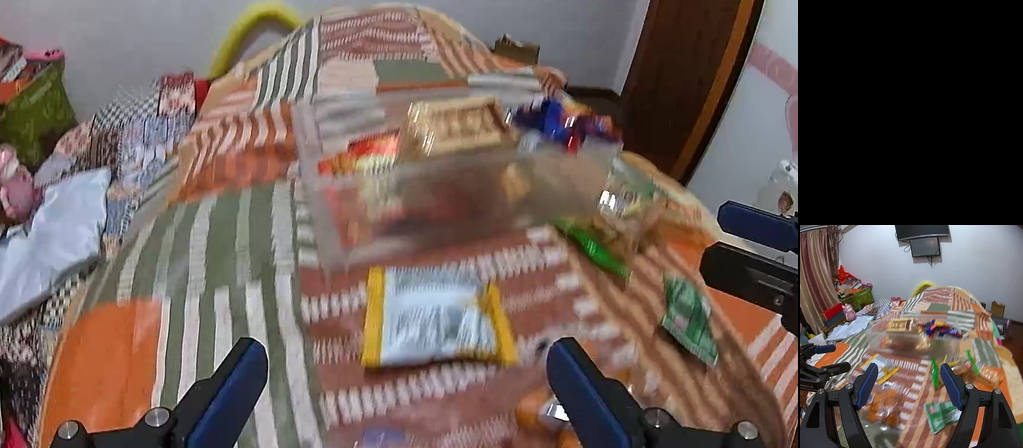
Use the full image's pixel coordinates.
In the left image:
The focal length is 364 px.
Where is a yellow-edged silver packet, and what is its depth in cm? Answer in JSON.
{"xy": [437, 322], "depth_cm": 19.6}
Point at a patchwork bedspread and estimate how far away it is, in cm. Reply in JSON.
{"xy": [202, 285], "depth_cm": 22.8}
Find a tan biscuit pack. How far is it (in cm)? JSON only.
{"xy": [458, 127], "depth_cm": 22.0}
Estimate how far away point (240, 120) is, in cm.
41.2
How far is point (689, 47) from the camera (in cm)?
132.9
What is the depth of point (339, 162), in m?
0.363
